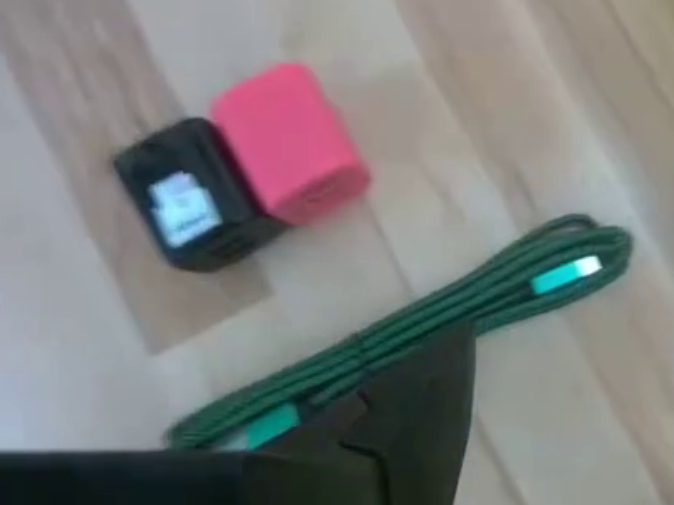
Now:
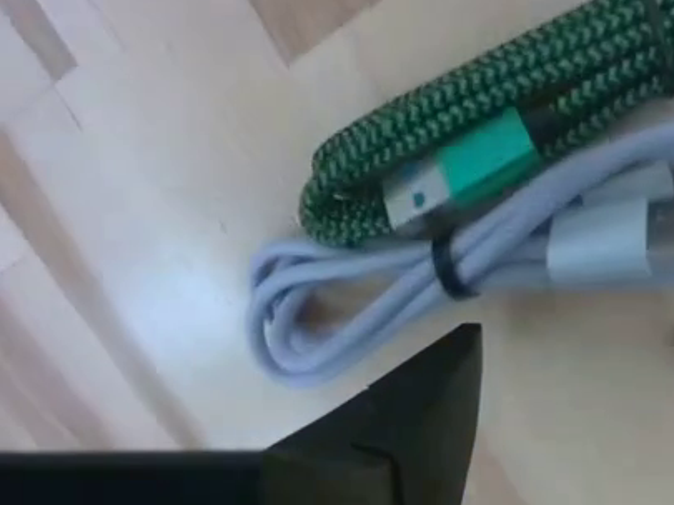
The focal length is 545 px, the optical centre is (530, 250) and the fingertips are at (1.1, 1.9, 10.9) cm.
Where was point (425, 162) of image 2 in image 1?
[239, 430]
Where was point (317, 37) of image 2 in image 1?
[173, 342]
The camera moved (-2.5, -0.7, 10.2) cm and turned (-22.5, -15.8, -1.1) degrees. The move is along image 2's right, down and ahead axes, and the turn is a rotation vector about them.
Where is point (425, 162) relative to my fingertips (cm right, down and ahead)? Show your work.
In image 1: (239, 430)
Lens distortion: too large to triangulate
Estimated depth ≈ 9.6 cm
Right of the camera = (x - centre x) × depth / focal length = (425 - 530) × 9.6 / 545 = -1.8 cm
Down from the camera = (y - centre y) × depth / focal length = (162 - 250) × 9.6 / 545 = -1.6 cm
Offset = (right, down, depth) - fingertips = (-1.8, -1.6, 9.6) - (1.1, 1.9, 10.9) = (-2.9, -3.5, -1.3) cm
Would the fingertips close on that exact spot? no
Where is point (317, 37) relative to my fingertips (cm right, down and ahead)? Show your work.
In image 1: (173, 342)
Lens distortion: small
Without the rotation = (173, 342) rotated by (22.5, 15.8, 1.1) degrees = (357, 121)
Shift in y = 121 - 37 = 84 px
Pixels from centre = 121 - 250 = -129 px
Depth = (focal length × move down - pixels from centre × move ahead) / shift = (545 × (-0.7) - (-129) × 10.2) / 84 = (-381.5 - (-1315.8)) / 84 = 934.3 / 84 = 11.1 cm
Right of the camera = (x - centre x) × depth / focal length = (317 - 530) × 11.1 / 545 = -4.3 cm
Down from the camera = (y - centre y) × depth / focal length = (37 - 250) × 11.1 / 545 = -4.3 cm
Offset = (right, down, depth) - fingertips = (-4.3, -4.3, 11.1) - (1.1, 1.9, 10.9) = (-5.4, -6.2, 0.2) cm
Would the fingertips close on that exact spot? no
